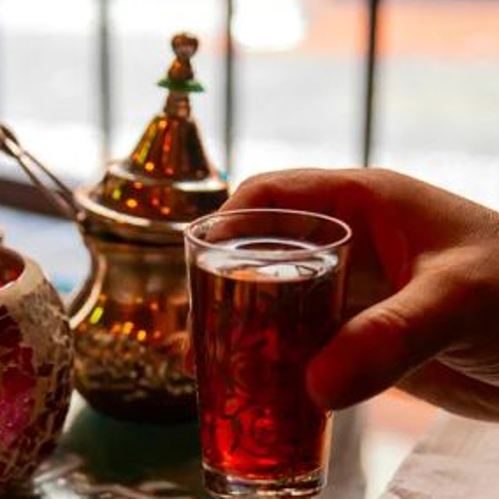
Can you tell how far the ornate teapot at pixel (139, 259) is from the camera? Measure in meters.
The ornate teapot at pixel (139, 259) sits about 0.861 m away.

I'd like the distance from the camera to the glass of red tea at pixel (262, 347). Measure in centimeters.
Roughly 72.5 cm from the viewpoint.

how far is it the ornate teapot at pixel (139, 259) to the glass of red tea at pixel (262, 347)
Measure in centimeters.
That's roughly 14.7 cm.

